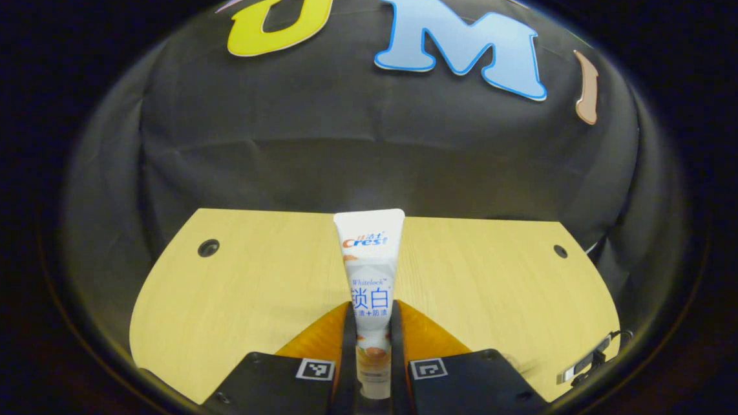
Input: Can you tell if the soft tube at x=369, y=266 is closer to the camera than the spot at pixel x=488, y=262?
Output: Yes.
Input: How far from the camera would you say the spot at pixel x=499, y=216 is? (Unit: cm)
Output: 56.0 centimetres, roughly.
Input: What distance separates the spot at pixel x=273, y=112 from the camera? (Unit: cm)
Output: I'd estimate 41.0 centimetres.
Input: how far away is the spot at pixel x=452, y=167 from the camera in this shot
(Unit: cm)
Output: Roughly 47.5 centimetres from the viewpoint.
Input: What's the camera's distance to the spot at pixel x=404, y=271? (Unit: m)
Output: Roughly 0.371 metres from the viewpoint.
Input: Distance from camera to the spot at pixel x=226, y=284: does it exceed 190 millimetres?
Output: Yes.
